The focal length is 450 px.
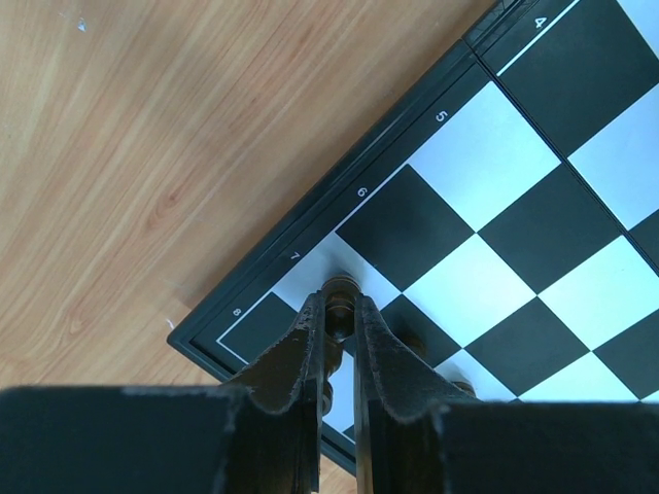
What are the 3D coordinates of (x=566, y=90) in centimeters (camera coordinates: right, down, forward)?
(7.2, -4.8, 13.2)

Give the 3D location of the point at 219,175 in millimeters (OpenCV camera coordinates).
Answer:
(-43, -28, 176)

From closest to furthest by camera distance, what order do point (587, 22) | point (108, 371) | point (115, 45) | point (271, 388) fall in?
1. point (271, 388)
2. point (587, 22)
3. point (115, 45)
4. point (108, 371)

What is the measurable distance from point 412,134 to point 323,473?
0.195 meters

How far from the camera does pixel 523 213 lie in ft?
0.491

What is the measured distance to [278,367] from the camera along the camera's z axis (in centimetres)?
8.6

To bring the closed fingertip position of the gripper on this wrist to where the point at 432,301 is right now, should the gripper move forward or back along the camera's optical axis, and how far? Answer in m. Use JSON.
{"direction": "forward", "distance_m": 0.019}

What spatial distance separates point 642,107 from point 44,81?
0.671 feet

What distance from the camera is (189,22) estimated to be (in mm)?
154

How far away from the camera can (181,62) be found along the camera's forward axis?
0.160 m

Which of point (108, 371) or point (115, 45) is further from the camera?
point (108, 371)

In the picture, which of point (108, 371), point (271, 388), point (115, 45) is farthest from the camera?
point (108, 371)

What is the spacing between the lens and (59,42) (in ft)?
0.528

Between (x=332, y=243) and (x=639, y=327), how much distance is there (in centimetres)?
12.2

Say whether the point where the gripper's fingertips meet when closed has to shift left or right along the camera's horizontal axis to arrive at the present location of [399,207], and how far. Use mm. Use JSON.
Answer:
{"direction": "right", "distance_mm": 20}

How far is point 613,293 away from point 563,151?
5.9 centimetres

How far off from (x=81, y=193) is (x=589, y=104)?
0.190 metres

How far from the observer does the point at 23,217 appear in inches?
7.60

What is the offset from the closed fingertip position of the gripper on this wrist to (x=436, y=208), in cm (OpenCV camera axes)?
(3.3, -3.2, 0.3)

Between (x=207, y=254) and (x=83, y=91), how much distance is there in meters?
0.077

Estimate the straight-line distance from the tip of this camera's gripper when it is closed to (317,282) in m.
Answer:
0.022

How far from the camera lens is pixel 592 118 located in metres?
0.135

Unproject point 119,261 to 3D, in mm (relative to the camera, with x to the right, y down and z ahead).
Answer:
(-92, 7, 198)

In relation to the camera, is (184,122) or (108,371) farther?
(108,371)

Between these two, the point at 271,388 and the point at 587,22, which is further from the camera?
the point at 587,22

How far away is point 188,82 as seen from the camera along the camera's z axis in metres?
0.162

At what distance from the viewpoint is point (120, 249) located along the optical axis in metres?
0.195
